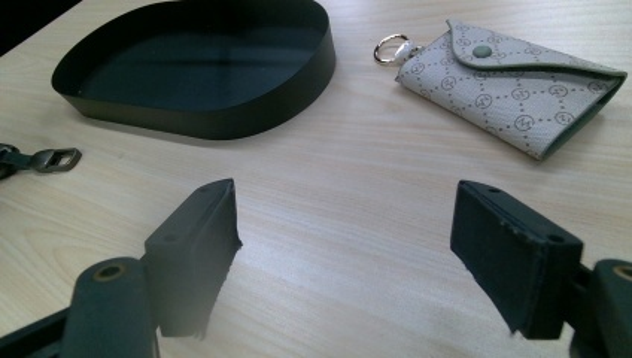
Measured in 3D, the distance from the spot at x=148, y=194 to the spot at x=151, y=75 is 161 mm.
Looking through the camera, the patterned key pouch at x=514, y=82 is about 178 mm away.
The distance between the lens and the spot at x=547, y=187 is 162 mm.
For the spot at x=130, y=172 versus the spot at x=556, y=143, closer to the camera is the spot at x=556, y=143.
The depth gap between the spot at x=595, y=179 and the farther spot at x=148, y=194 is 68 mm.
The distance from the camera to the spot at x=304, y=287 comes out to 162 mm.
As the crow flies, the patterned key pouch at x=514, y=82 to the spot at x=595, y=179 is 63 mm.
